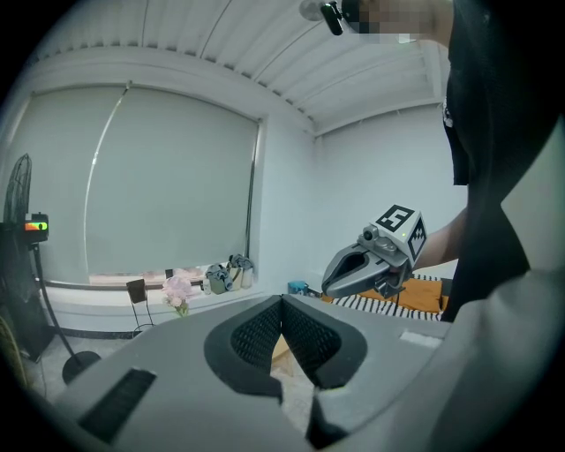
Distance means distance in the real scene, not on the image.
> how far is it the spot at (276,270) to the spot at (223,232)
0.83 meters
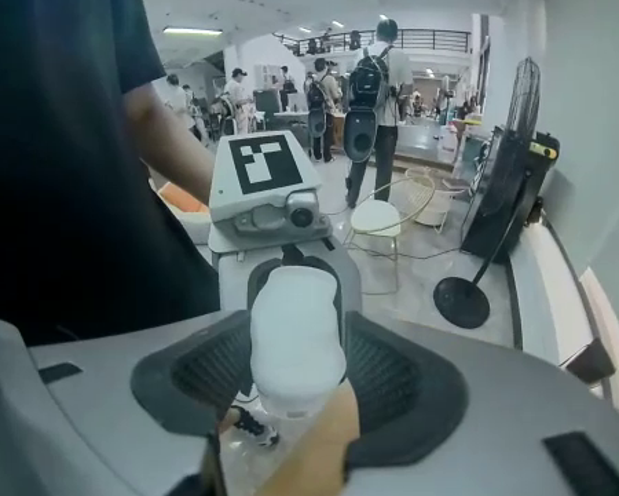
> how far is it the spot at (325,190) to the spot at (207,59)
5.20 meters
